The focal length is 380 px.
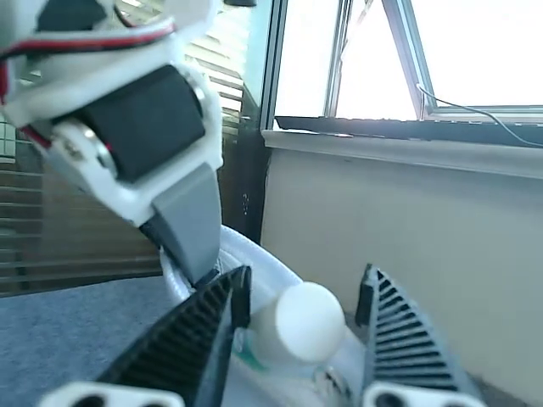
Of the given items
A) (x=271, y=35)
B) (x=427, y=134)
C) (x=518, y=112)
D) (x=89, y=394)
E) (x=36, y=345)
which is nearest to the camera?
(x=89, y=394)

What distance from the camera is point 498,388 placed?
417mm

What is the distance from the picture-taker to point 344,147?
1.913 feet

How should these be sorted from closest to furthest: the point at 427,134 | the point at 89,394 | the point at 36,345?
the point at 89,394, the point at 36,345, the point at 427,134

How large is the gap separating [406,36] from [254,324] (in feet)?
3.038

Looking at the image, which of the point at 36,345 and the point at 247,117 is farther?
the point at 247,117

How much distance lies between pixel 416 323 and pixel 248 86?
68.8cm

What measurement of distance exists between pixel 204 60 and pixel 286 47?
0.509ft

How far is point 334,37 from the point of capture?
2.596 feet

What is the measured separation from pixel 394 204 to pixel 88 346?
406mm

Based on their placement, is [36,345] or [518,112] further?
[518,112]

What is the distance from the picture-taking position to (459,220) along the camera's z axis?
0.463m

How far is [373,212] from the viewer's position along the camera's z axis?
0.558 metres

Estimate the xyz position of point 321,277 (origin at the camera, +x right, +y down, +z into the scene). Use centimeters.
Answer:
(6.7, 12.6, 65.4)

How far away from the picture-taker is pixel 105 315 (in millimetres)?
455

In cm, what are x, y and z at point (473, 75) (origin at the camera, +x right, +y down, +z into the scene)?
(43.2, -28.8, 86.3)

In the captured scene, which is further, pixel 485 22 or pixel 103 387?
pixel 485 22

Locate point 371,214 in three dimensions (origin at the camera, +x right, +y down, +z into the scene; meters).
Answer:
(0.131, 0.016, 0.562)

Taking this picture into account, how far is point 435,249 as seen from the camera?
1.609 ft

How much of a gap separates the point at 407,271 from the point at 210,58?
490 mm

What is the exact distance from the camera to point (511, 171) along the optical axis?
0.409 m

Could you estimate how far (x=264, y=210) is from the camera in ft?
2.527

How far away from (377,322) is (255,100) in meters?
0.665
